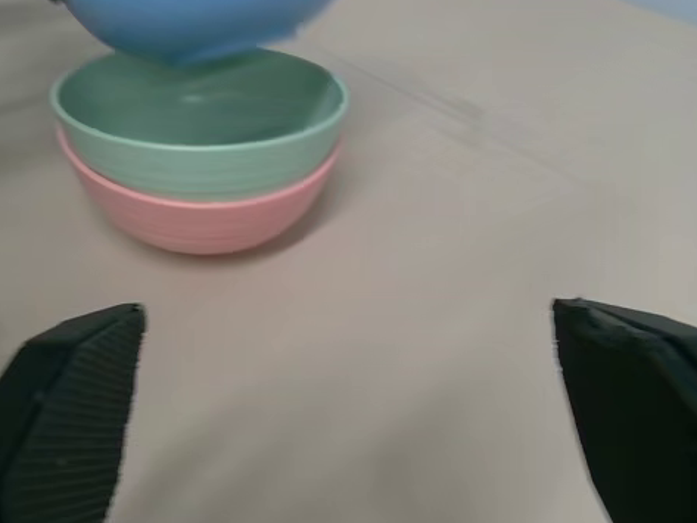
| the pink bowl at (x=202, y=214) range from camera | 9.6 in. |
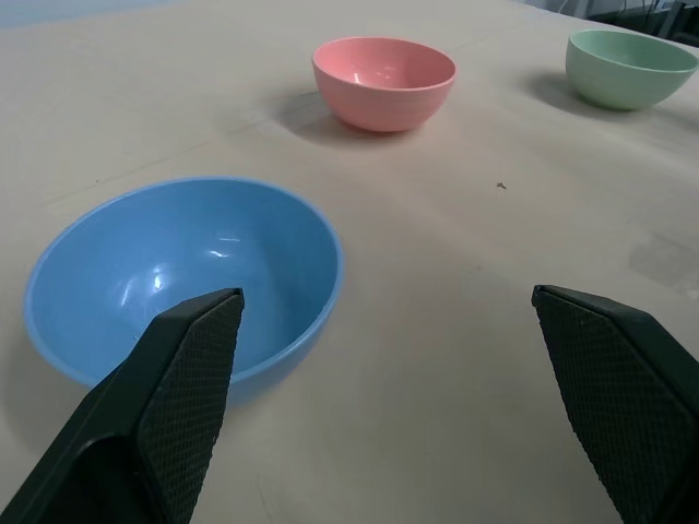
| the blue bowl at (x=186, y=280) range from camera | 9.5 in. |
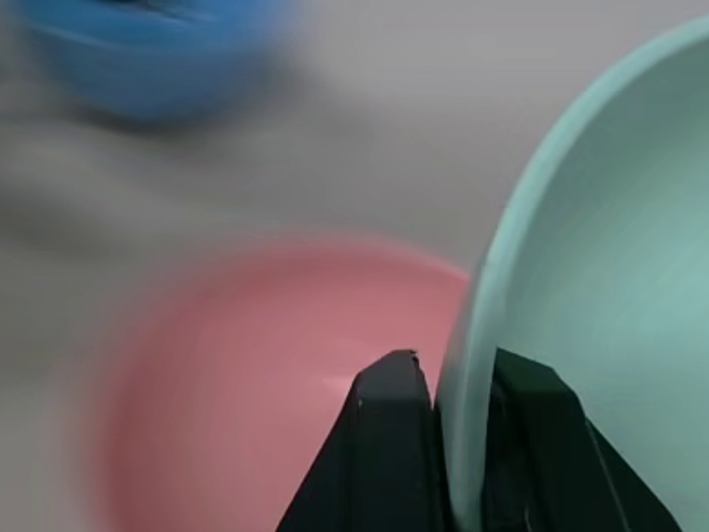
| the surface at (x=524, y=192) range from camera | 3.1 in. |
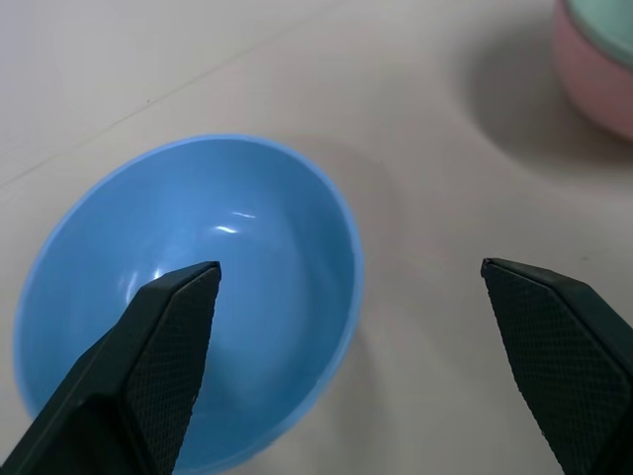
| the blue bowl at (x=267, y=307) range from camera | 7.6 in. |
